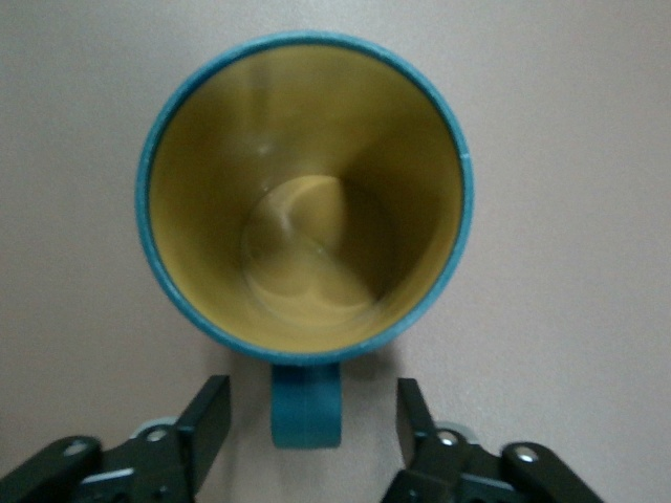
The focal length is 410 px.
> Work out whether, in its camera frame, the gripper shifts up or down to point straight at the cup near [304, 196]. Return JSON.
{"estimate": "up"}
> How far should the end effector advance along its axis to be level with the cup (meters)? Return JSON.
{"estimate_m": 0.038}
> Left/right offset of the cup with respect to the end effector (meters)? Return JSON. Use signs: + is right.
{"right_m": -0.006}
